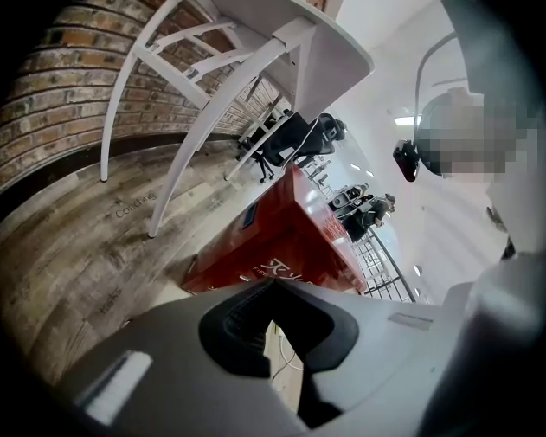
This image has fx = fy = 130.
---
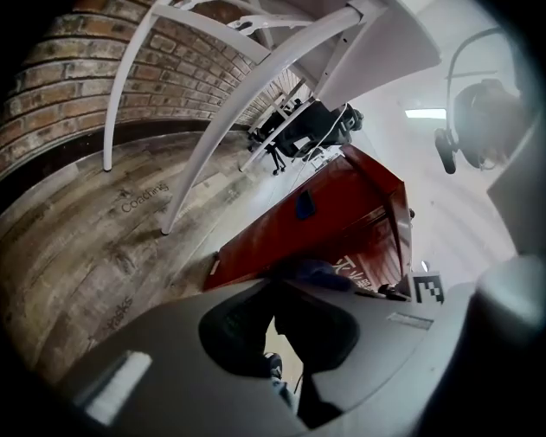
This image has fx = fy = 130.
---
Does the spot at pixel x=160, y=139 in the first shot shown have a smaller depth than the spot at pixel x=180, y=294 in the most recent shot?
No.
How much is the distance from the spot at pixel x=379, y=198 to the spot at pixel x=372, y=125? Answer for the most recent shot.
4.458 m.
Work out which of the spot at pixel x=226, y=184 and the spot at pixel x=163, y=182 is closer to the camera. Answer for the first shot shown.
The spot at pixel x=163, y=182.
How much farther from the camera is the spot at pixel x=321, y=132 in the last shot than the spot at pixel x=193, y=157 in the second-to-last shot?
0.217 m.
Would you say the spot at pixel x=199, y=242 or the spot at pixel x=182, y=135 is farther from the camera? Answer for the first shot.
The spot at pixel x=182, y=135.
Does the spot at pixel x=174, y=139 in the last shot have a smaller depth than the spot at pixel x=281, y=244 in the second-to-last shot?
No.
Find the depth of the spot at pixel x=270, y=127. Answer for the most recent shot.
1.614 m.
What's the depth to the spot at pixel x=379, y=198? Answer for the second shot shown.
0.127 m.
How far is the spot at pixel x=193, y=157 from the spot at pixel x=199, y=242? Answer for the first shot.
0.678 m.
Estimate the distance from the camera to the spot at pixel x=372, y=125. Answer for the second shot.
2.640 m.
